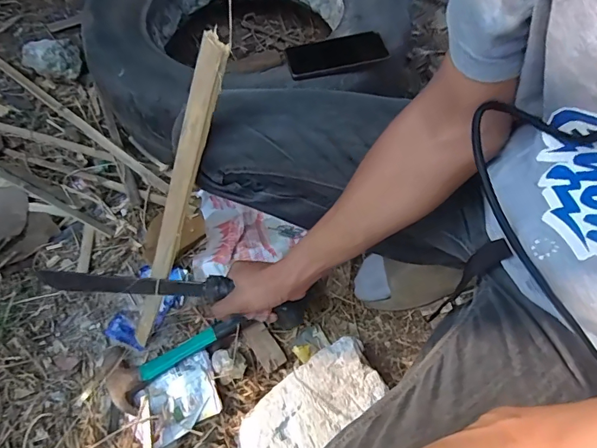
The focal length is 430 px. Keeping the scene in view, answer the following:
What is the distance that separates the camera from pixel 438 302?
63.8 cm

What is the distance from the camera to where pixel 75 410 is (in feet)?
1.98

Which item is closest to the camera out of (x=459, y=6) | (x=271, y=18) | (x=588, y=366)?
(x=459, y=6)

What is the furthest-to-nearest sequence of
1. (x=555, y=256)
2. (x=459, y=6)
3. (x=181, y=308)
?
(x=181, y=308), (x=459, y=6), (x=555, y=256)

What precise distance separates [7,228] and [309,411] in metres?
0.65

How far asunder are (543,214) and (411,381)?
16.7 cm

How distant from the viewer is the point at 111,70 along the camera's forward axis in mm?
693

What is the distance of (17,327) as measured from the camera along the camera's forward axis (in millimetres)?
660

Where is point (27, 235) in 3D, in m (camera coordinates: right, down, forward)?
(-0.500, 0.021, 0.784)

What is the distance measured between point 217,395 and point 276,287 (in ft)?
0.64

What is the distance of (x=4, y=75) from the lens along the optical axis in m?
0.92

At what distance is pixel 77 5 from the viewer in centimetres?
103.9

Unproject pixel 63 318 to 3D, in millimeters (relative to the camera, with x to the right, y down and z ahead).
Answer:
(-376, 150, 679)

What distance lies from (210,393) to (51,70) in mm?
756

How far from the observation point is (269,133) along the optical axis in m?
0.45

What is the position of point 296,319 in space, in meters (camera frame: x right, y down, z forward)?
(-0.003, 0.122, 0.545)

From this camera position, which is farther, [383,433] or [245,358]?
[245,358]

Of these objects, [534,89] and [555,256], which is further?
[534,89]

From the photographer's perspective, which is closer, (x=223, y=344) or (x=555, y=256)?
(x=555, y=256)

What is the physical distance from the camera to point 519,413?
0.832ft

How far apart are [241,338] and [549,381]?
425 millimetres

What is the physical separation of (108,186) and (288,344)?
1.524 feet

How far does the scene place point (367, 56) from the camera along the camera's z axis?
2.182 feet
